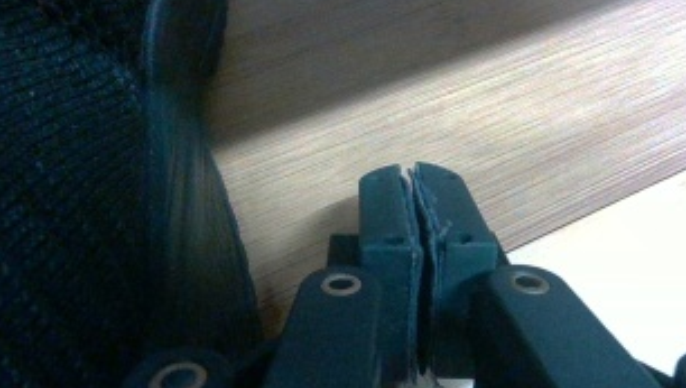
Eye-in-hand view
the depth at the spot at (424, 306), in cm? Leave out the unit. 7.8
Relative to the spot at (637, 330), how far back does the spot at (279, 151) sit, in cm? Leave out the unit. 3.0
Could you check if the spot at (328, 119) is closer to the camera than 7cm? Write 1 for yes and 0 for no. 0
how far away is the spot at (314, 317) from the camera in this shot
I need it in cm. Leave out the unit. 6.3
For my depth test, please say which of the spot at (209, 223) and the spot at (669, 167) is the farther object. spot at (669, 167)
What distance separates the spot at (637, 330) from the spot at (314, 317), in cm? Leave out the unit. 7.8
